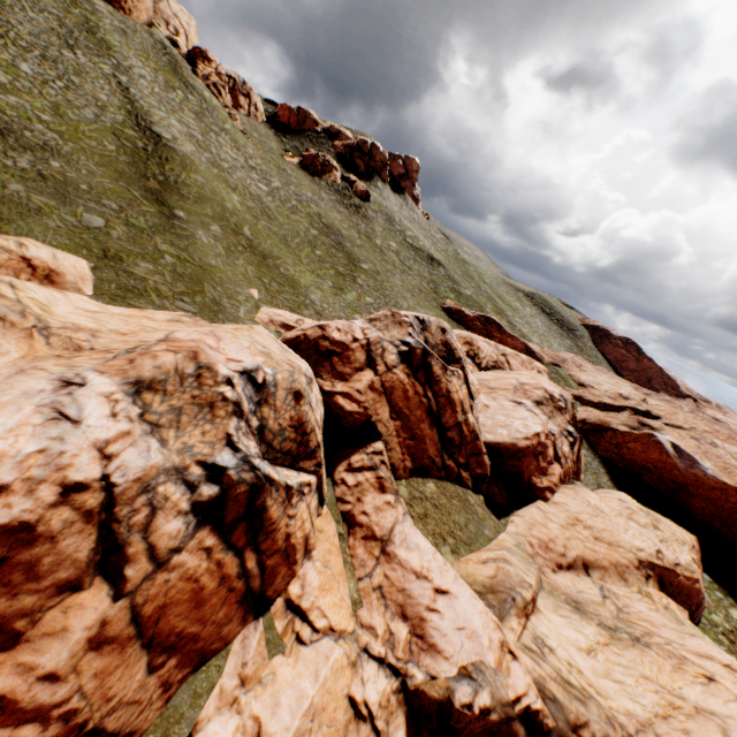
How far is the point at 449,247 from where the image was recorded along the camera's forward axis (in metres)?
74.7

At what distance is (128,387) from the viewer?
37.7 ft

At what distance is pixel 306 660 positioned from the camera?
13.2m

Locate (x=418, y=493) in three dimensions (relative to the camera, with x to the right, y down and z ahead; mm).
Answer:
(3084, 7692, 22688)

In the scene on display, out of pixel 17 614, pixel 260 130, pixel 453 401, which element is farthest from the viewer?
pixel 260 130

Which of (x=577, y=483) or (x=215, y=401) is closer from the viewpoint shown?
(x=215, y=401)

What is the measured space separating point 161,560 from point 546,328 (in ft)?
244

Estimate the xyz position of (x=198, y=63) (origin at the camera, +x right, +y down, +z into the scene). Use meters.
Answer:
(-24.30, -43.58, 52.72)

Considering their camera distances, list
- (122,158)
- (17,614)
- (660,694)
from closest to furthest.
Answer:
(17,614) < (660,694) < (122,158)

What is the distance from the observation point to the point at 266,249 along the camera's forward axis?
33156 mm

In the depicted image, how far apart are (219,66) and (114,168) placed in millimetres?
40646

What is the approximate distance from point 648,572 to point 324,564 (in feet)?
80.4

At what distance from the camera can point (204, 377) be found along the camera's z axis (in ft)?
41.3

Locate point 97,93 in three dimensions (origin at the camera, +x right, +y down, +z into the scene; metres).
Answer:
(-23.23, -23.52, 31.56)

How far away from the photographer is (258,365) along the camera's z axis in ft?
48.2

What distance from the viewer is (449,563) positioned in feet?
65.8

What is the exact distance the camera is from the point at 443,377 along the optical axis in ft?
83.7

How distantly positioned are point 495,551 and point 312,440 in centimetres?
1290

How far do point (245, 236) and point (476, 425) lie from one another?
82.1ft

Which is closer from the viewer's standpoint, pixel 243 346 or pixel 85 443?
pixel 85 443

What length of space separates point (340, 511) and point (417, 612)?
564cm

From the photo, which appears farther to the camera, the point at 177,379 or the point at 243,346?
the point at 243,346

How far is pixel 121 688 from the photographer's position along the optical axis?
9203 millimetres
